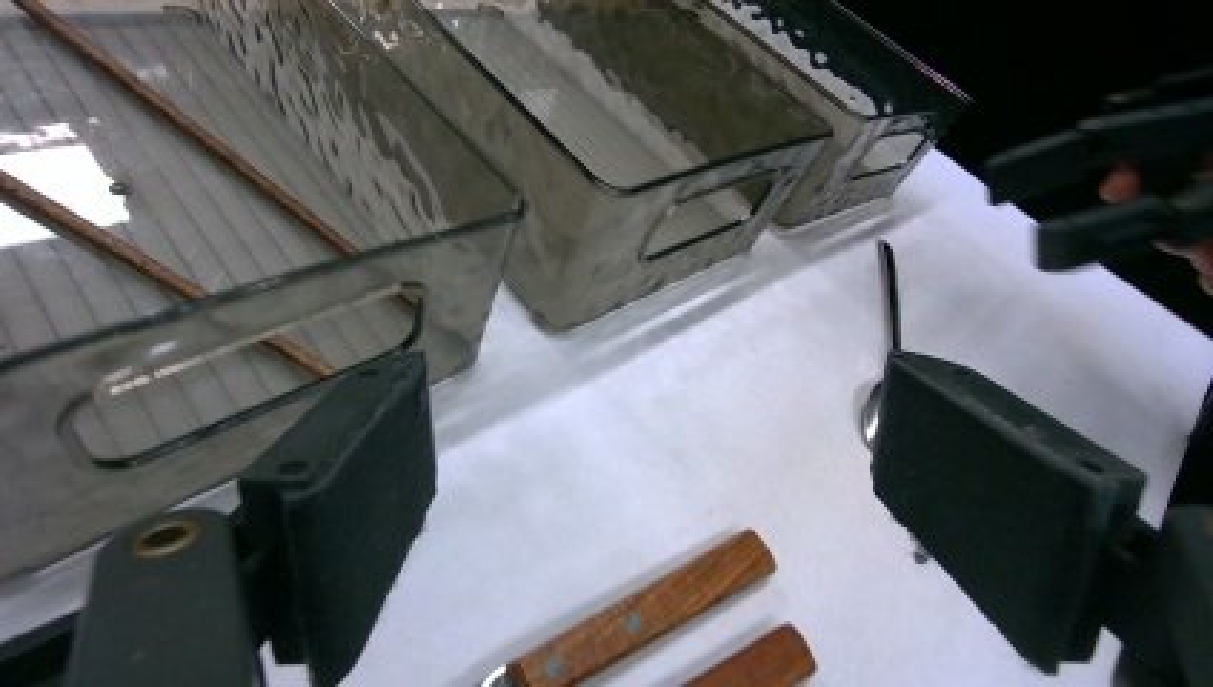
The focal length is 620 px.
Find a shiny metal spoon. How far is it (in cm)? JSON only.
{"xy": [894, 310], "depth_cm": 34.1}
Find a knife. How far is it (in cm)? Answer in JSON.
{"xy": [642, 616], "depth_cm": 18.1}
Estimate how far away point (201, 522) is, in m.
0.062
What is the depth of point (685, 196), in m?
0.233
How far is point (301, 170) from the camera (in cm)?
26.3
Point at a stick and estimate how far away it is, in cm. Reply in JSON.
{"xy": [32, 204], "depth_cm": 20.7}
